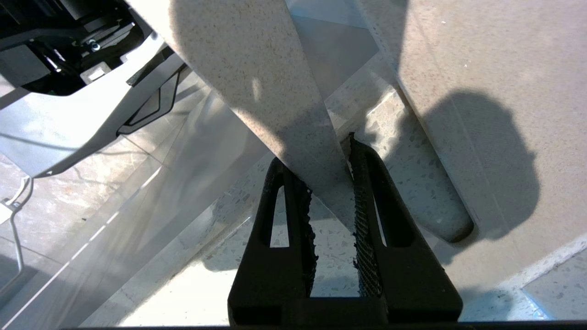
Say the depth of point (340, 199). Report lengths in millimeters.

125 millimeters

